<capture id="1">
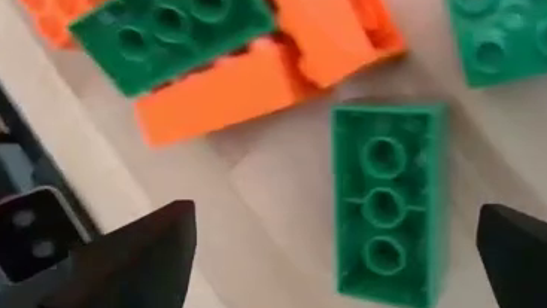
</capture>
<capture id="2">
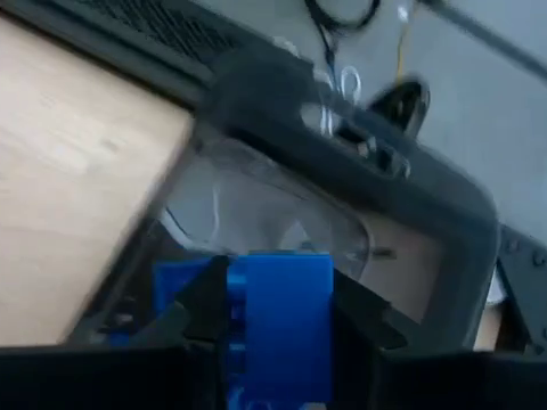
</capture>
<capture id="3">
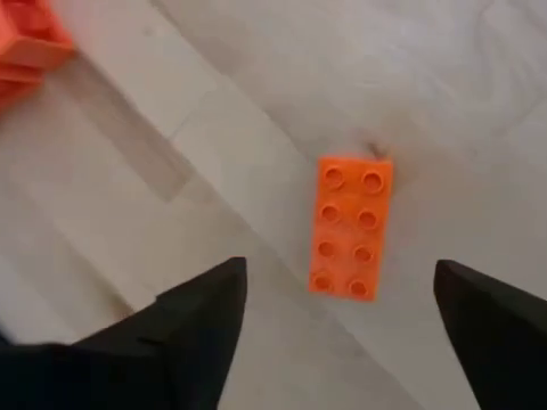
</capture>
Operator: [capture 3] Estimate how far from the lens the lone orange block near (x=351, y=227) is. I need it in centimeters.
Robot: 15.0 centimetres
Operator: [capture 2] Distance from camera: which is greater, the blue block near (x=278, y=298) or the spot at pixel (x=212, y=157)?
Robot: the spot at pixel (x=212, y=157)
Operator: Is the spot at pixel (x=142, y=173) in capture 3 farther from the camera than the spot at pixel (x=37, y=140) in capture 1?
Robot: nope
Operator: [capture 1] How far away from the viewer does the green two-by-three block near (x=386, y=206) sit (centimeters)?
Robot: 15.1 centimetres
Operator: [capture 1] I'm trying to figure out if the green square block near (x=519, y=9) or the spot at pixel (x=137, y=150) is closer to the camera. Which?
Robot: the green square block near (x=519, y=9)
